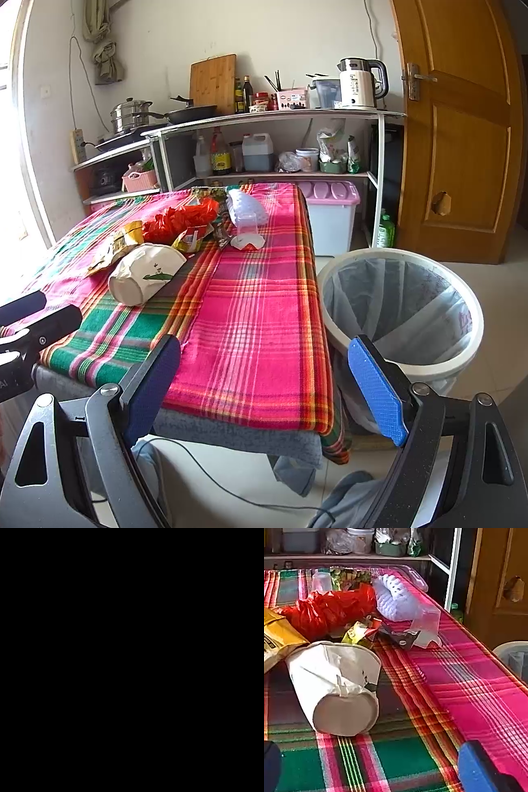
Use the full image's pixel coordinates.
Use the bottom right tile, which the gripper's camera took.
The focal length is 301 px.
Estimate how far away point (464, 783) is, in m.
0.105
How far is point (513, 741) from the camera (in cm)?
21.7
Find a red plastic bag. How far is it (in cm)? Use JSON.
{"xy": [332, 611], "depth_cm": 32.0}
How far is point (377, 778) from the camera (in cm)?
18.5
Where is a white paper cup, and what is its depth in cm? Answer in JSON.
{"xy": [337, 684], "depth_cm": 20.8}
